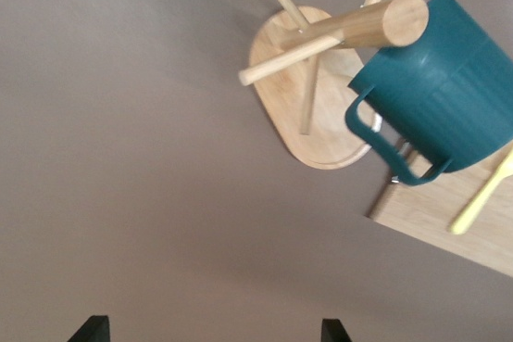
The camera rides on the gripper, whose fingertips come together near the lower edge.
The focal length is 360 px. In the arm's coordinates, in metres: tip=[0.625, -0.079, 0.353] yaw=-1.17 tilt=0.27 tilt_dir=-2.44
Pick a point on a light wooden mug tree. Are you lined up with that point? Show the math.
Light wooden mug tree: pixel (315, 69)
Going straight down, the gripper lands at: (209, 161)
Offset right in the image: about 0.102 m
Offset up in the image: about 0.117 m
Image right, in the arm's axes = (cos(yaw), sin(yaw)) = (cos(-1.17), sin(-1.17)) = (0.390, -0.921)
Image up, in the arm's axes = (-sin(yaw), cos(yaw)) = (0.921, 0.390)
Move = offset right * image right + offset up * image up = 0.102 * (0.390, -0.921) + 0.117 * (0.921, 0.390) = (0.148, -0.048) m
Goal = tip + move = (0.625, -0.079) + (0.148, -0.048) = (0.773, -0.127) m
Distance to move = sqrt(0.148^2 + (-0.048)^2) = 0.156 m
Lined up (within 0.02 m)? 0.156 >= 0.02, so no
